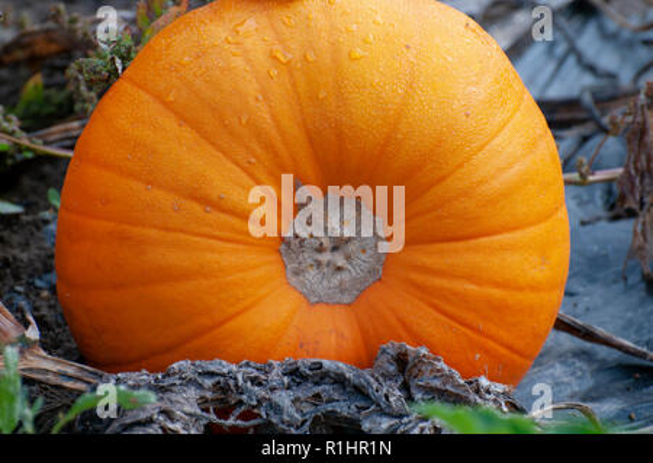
- What depth would a depth sensor at the camera report for the green leaf at x=502, y=421?
A) 0.213 m
B) 0.433 m
C) 0.879 m
- B) 0.433 m
- Depth reading at the twig at x=569, y=407?
A) 0.263 m
B) 0.120 m
C) 0.055 m
D) 0.577 m
- D) 0.577 m
- i need the depth for the withered plant debris at x=305, y=395
A) 0.541 m
B) 0.199 m
C) 0.328 m
- A) 0.541 m
- How far does point x=463, y=392 lie from the point of view of this shot?
A) 0.351 m
B) 0.225 m
C) 0.547 m
- C) 0.547 m
- What's the range from the camera to point x=466, y=240?
A) 0.291 m
B) 0.073 m
C) 0.581 m
D) 0.146 m
- C) 0.581 m
- Range to point x=140, y=279?
A) 0.167 m
B) 0.567 m
C) 0.308 m
- B) 0.567 m
- Distance from point x=463, y=392 to the withered plant debris at x=305, y=395?
A) 0.118 m
B) 0.083 m
- B) 0.083 m
